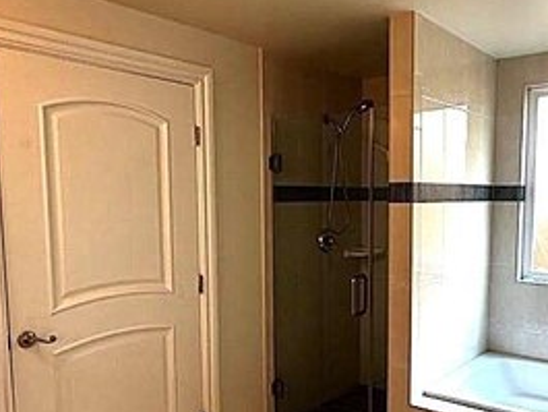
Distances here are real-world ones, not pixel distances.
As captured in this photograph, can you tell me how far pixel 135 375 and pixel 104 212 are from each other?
0.75 meters

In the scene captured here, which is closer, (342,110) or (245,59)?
(245,59)

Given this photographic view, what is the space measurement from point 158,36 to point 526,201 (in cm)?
211

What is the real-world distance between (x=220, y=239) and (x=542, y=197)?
1800mm

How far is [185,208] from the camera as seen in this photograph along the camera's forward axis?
8.73 ft

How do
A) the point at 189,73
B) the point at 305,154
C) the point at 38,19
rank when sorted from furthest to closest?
the point at 305,154
the point at 189,73
the point at 38,19

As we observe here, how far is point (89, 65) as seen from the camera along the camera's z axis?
2328 mm

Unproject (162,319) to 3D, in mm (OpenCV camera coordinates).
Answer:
(-501, 543, 2589)

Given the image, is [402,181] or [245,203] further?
[245,203]

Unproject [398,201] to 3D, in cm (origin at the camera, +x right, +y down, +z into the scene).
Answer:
(58, -1, 246)

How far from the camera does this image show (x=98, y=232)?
7.77 ft

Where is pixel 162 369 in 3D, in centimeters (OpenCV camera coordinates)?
(-51, 78, 260)

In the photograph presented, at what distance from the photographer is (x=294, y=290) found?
10.9 feet

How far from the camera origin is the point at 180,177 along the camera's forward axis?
263 cm

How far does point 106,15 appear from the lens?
93.5 inches

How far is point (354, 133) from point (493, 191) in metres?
0.94

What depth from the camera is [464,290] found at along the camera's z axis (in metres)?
2.88

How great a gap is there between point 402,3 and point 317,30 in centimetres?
50

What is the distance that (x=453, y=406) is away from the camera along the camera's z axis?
2.37 m

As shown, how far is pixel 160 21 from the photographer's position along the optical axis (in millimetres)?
2554

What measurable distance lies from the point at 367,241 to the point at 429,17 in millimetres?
1405

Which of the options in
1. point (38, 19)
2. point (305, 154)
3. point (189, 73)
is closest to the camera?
point (38, 19)

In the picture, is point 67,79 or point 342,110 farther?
point 342,110
